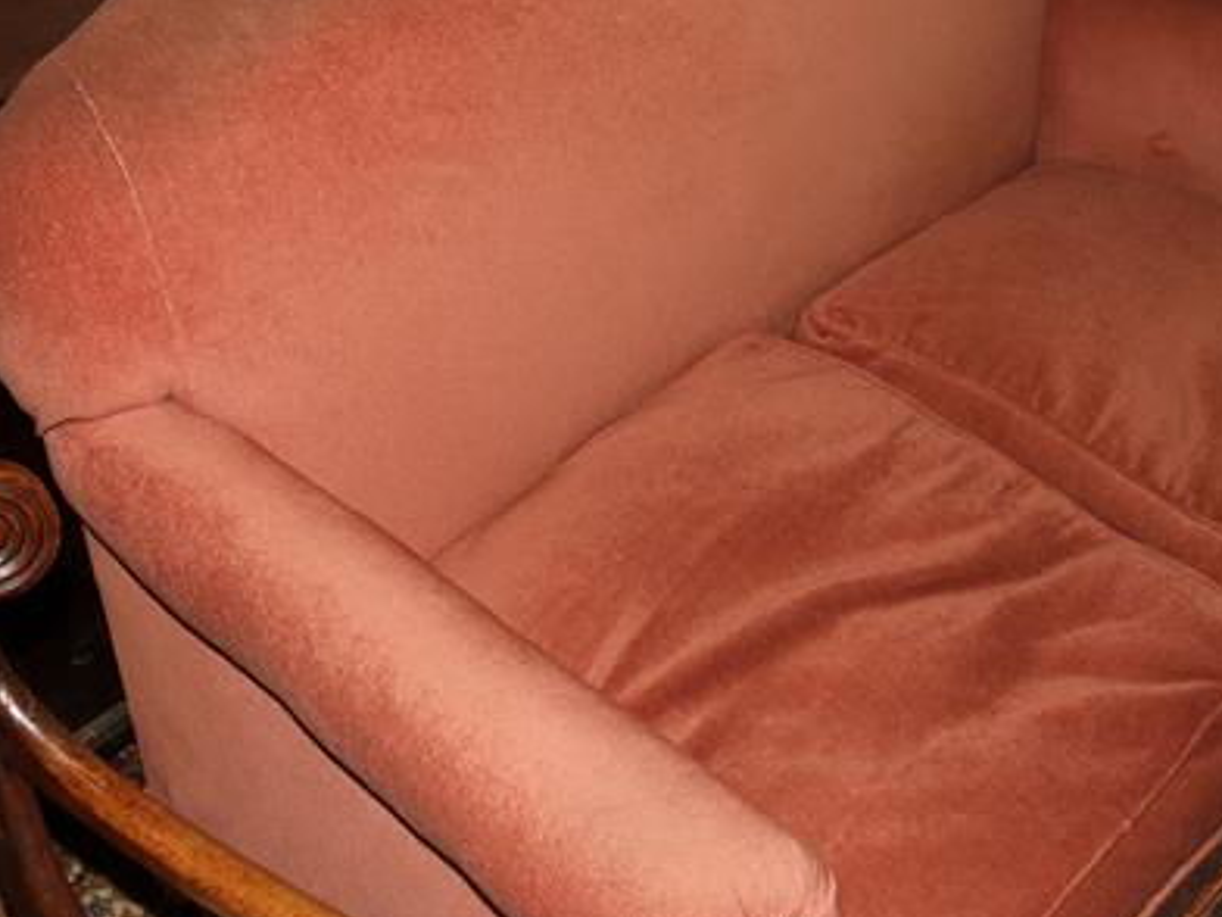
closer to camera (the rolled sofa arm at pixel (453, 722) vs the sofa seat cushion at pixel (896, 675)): rolled sofa arm
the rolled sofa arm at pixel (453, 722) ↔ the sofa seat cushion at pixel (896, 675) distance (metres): 0.46
